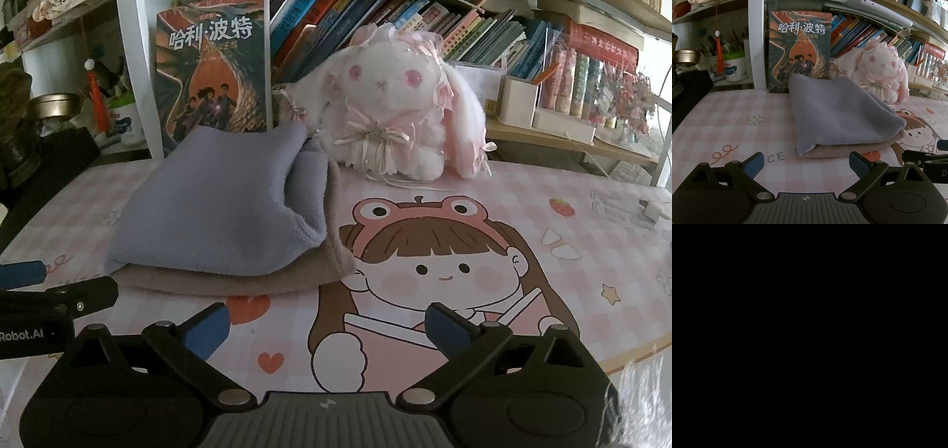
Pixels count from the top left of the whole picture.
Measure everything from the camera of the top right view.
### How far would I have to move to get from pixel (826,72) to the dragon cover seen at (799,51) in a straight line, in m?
It's about 0.091 m.

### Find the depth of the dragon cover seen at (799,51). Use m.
0.353 m, roughly.

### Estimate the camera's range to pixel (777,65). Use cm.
I'd estimate 36.8 cm.

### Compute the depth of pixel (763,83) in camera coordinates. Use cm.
40.3 cm.

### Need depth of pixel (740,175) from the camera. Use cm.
It's 7.4 cm away.

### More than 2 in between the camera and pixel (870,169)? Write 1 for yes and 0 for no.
1

